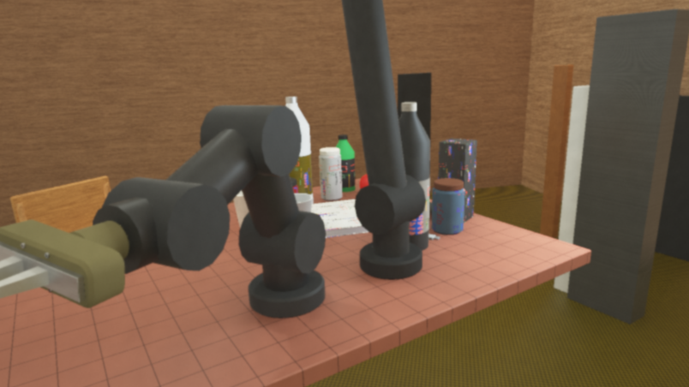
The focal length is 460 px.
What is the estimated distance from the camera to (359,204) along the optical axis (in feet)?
2.861

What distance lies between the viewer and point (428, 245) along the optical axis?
102.4cm

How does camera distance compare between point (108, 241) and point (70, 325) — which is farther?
point (70, 325)

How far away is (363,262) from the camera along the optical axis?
0.889m

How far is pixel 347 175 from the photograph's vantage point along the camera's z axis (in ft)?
4.782

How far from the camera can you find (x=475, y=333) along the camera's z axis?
2.351m

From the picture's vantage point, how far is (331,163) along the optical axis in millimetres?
1344

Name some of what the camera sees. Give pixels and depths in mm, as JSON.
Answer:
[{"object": "jar", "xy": [447, 206], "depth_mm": 1055}, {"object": "bottle", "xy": [346, 163], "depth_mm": 1447}]

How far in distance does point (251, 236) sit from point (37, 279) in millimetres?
367

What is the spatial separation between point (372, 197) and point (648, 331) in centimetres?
218.3

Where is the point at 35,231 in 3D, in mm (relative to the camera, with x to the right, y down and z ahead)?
(-294, 36, 439)

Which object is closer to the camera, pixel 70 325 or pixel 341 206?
pixel 70 325

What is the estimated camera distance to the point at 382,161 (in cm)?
83.8

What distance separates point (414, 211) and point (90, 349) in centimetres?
57.6

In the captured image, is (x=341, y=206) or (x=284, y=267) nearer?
(x=284, y=267)

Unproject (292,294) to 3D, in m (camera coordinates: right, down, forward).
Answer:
(-0.084, 0.165, 0.750)

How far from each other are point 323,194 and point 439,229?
1.379ft

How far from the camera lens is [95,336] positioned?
0.716 m
